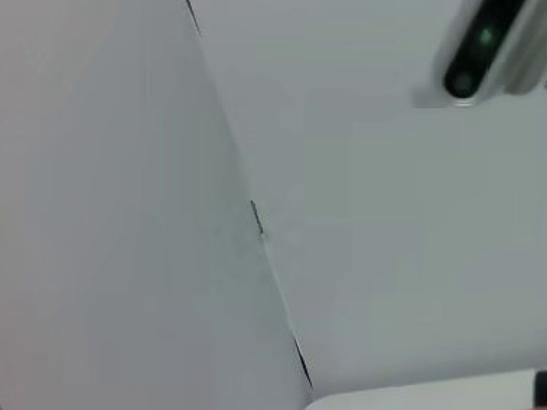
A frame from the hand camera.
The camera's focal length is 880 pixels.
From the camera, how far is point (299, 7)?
82.2 cm
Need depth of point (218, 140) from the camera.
85.8 cm
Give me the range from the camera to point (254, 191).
88.7 cm
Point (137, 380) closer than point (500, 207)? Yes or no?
yes
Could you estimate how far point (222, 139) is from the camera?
86.5 cm
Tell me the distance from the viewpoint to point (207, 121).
84.4 cm
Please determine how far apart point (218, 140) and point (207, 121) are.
2.4 cm
